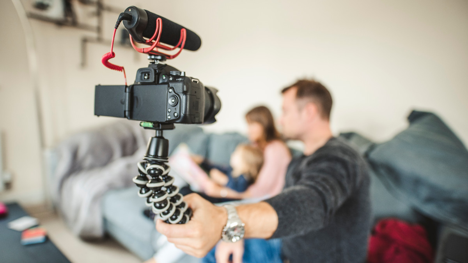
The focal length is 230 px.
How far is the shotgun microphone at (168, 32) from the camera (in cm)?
39.1
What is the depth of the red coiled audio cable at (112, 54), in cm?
40.9
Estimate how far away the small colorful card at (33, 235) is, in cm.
114.6
